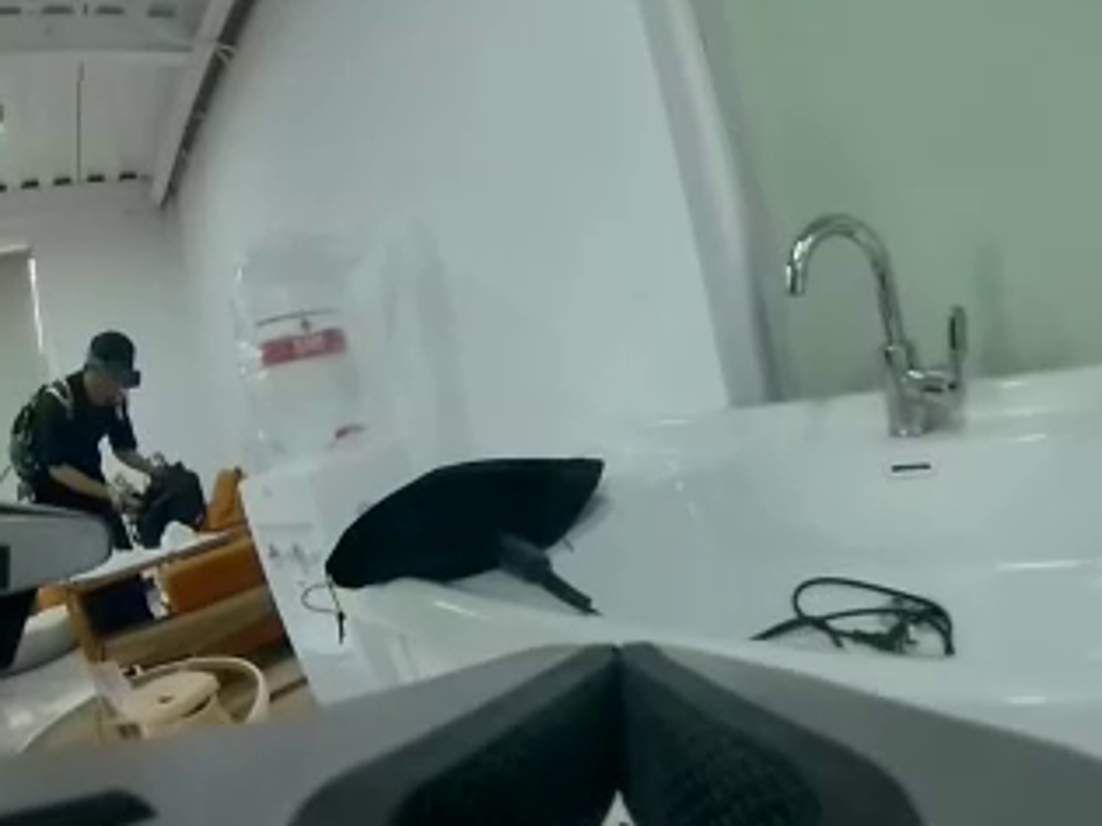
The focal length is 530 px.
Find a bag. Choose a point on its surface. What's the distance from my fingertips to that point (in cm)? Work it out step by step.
Where the fingertips would meet: pixel (581, 628), depth ≈ 10.7 cm
Bag: pixel (470, 516), depth ≈ 51.0 cm
Ahead = object depth - fingertip depth = 51.0 - 10.7 = 40.3 cm
Right of the fingertips ≈ -13.7 cm
Down from the fingertips ≈ 8.4 cm
Total distance = √(ahead² + right² + down²) = √(40.3² + (-13.7)² + 8.4²) = 43.4 cm
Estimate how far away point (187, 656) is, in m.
1.265
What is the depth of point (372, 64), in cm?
122.6
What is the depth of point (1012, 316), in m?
0.627
